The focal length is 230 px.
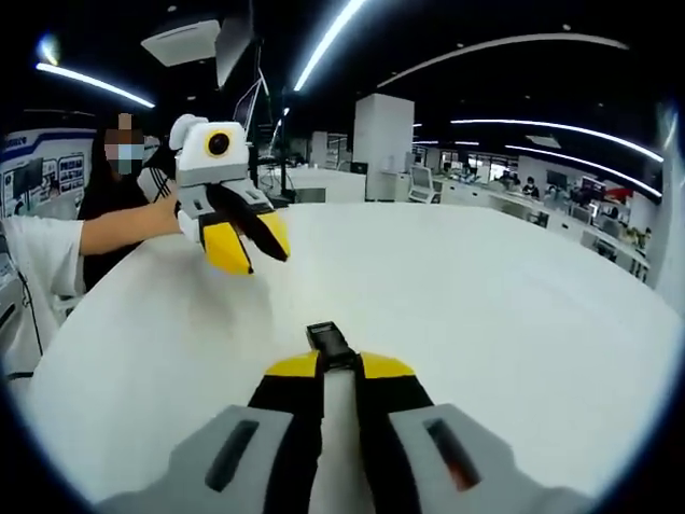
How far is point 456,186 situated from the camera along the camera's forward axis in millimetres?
2572

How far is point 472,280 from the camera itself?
22.2 cm

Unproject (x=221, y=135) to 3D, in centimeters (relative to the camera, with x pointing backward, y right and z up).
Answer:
(-17.5, -11.8, 11.9)

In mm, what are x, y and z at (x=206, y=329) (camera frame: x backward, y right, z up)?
(-139, -100, -53)

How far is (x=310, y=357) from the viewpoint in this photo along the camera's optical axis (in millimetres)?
109

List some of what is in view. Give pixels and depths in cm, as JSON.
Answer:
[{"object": "white table", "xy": [483, 301], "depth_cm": 18.3}, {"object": "white pillar", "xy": [382, 130], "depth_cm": 430.5}]

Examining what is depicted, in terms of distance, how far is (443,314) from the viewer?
6.63 inches

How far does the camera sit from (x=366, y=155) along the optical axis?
4.599m

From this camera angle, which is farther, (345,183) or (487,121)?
(487,121)

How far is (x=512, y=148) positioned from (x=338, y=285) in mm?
6502

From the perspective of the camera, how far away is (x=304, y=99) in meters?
4.527

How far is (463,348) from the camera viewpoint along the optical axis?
131 mm

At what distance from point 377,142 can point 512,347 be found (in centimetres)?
497.0

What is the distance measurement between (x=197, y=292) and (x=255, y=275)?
0.209ft

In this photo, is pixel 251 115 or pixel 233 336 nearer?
pixel 233 336

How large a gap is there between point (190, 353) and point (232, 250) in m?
0.078

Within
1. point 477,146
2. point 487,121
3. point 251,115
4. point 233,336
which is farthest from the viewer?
point 477,146

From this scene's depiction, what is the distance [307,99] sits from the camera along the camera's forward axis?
4555 mm
